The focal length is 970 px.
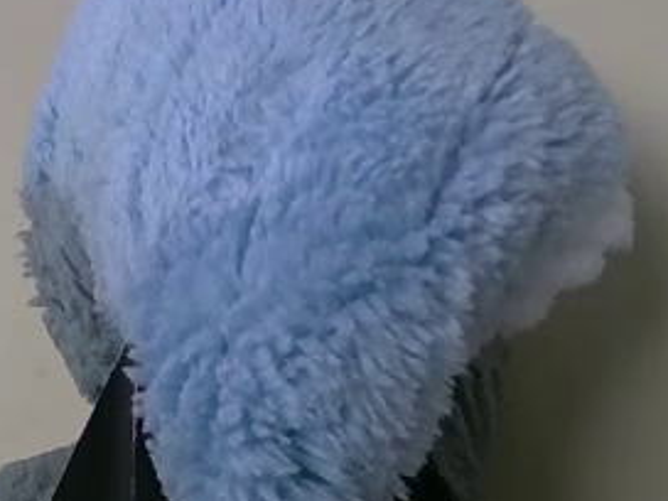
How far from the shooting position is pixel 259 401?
78mm

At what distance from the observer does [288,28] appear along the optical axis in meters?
0.091

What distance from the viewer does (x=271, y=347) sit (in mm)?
80

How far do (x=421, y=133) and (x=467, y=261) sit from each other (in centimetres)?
1.2

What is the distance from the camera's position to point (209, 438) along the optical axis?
78 mm

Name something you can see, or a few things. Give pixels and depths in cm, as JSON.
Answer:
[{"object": "rag", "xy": [332, 256], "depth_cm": 8.2}]

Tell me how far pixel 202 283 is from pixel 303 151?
1.4 centimetres

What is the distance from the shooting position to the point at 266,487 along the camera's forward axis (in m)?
0.077

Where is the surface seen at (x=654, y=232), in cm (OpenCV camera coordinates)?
(4.4, -0.2, 14.5)

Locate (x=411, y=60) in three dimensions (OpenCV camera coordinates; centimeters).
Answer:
(0.7, -1.7, 8.9)

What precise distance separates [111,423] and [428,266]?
33 mm

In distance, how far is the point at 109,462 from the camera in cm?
8.6

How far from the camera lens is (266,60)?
89mm

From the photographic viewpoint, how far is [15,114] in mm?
200
